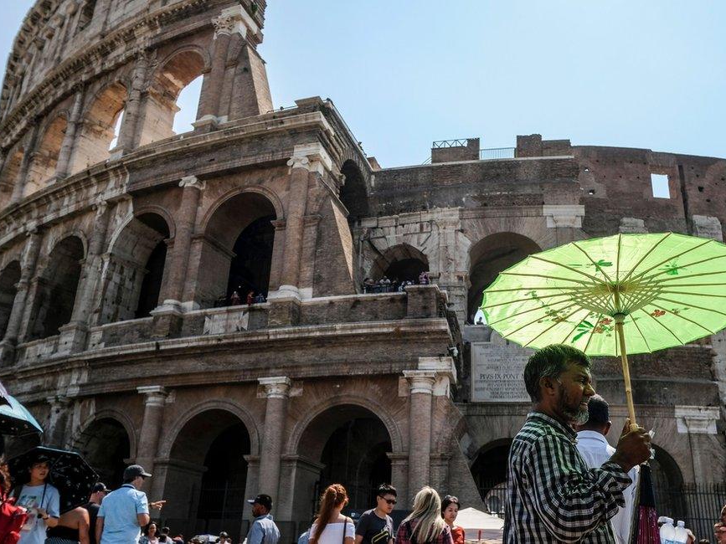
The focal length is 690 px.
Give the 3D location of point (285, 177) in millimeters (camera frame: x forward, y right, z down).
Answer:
(15461, -1723, -2127)

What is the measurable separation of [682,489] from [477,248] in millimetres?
6973

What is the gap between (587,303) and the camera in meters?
4.04

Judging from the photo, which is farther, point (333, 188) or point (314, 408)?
point (333, 188)

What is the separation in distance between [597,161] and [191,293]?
11.4 metres

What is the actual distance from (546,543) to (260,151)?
14.3 m

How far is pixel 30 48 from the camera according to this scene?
27735 mm

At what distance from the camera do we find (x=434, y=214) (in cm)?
1734

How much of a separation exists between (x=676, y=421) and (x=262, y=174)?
417 inches

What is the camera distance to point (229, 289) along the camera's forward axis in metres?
18.2

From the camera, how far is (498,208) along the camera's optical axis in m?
17.1

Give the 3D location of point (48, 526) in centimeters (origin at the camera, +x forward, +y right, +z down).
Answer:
(530, -240, 195)

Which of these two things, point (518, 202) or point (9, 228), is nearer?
point (518, 202)

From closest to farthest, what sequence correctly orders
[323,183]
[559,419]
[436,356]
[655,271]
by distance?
1. [559,419]
2. [655,271]
3. [436,356]
4. [323,183]

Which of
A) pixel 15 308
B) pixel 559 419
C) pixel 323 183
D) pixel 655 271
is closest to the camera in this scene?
pixel 559 419

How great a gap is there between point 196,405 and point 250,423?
1424 millimetres

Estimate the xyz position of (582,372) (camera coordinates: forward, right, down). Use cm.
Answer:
(256, 82, 38)

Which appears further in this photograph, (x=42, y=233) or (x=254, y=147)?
(x=42, y=233)

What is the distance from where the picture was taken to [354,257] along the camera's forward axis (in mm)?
17426

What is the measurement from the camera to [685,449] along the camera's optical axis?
14.4 meters

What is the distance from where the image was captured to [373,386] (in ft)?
42.2

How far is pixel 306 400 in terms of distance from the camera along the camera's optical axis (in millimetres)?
13210

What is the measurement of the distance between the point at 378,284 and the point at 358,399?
3238 millimetres
